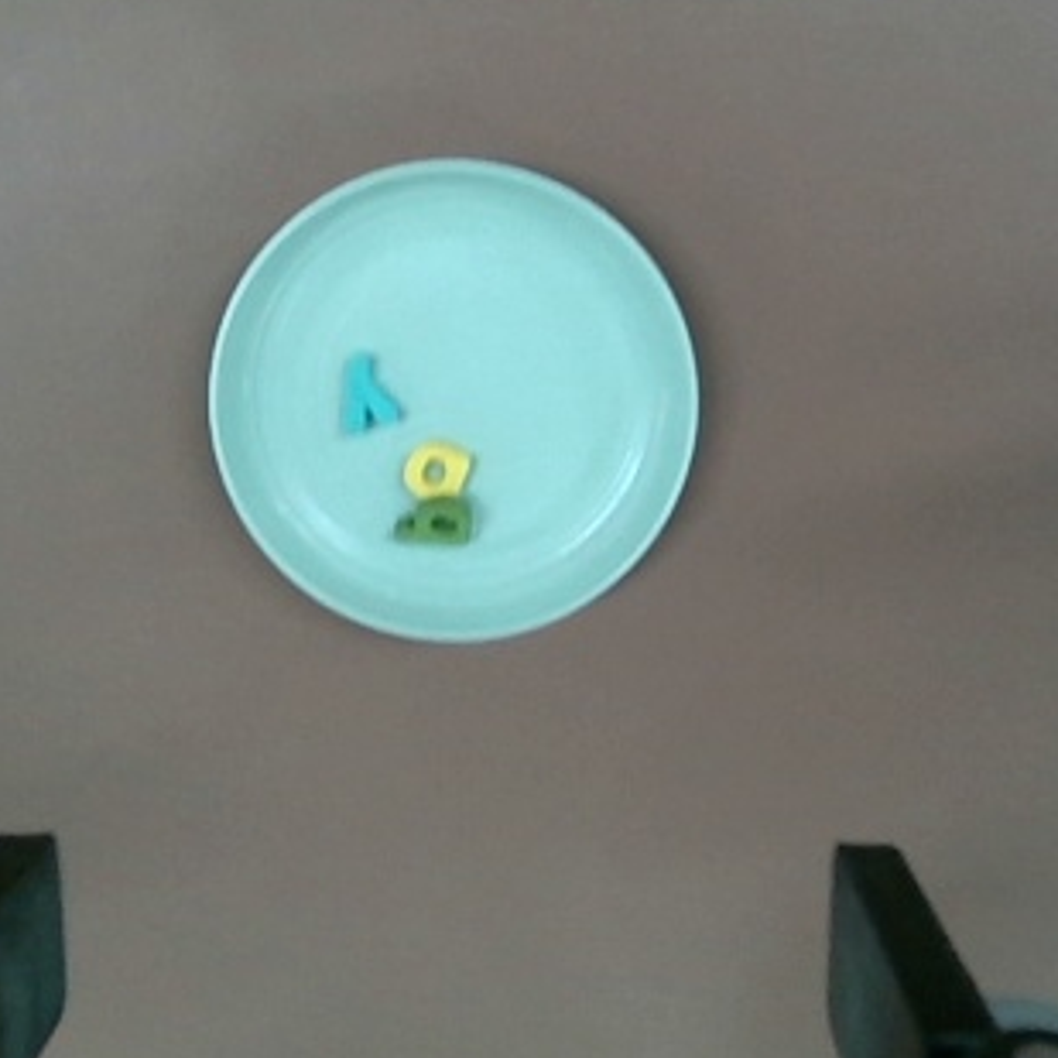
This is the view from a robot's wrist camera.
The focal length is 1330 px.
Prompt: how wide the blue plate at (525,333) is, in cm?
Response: Approx. 19.8 centimeters

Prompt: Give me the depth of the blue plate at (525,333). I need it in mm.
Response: Approx. 552 millimeters

